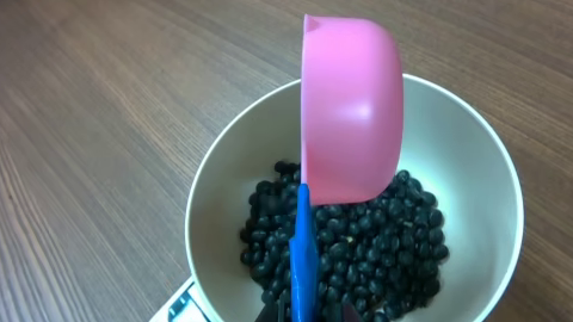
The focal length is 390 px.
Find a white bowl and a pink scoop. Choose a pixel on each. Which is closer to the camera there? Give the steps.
White bowl: pixel (455, 158), depth ≈ 22.4 cm
Pink scoop: pixel (352, 86), depth ≈ 13.0 cm
Comparison: 13.0 < 22.4
Answer: pink scoop
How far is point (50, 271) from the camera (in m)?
0.331
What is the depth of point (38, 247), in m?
0.346
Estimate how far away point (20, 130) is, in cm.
42.7
